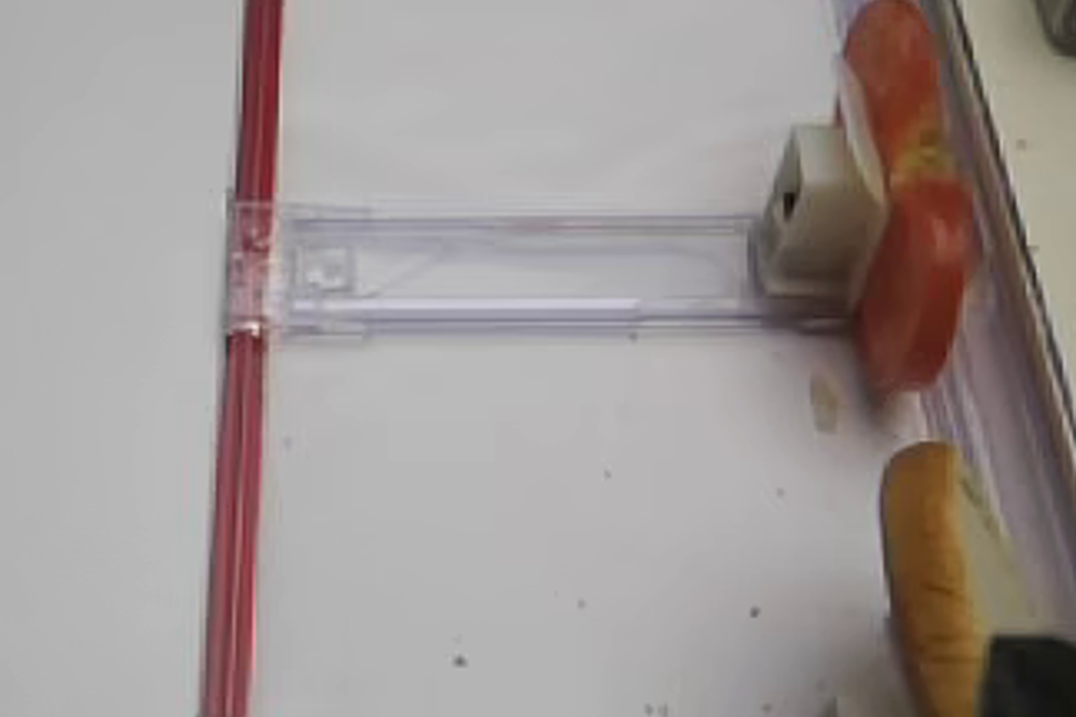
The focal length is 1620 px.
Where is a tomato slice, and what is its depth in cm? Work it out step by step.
Position in the image: (924, 260)
Endpoints: (886, 392), (947, 178)
Size in pixels = √((947 − 886)² + (392 − 178)²) = 223 px
True size ≈ 4.9 cm
Distance = focal length × true size ÷ size in pixels = 1620 × 4.9 ÷ 223 = 35.6 cm
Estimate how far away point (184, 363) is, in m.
0.395
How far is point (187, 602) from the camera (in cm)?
36.0
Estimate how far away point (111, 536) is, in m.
0.369
